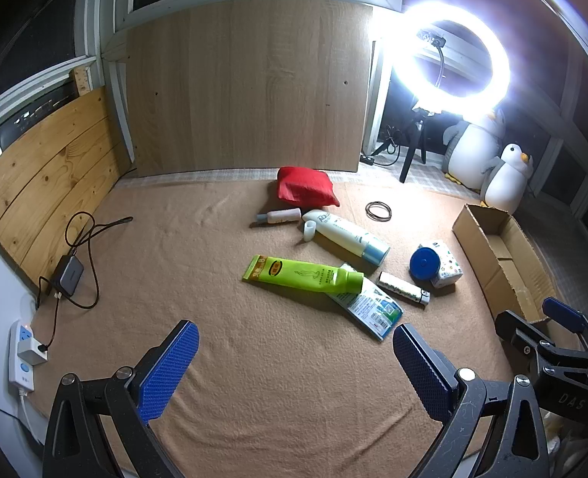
For this image, determine the depth of the point at (457, 151). (Unit: centimetres)
approx. 51.0 cm
Which has the larger distance to the camera, the point at (411, 285) or the point at (177, 126)?
the point at (177, 126)
Could you estimate how far the point at (394, 119) is from the camera, in centimetres?
approx. 51.7 cm
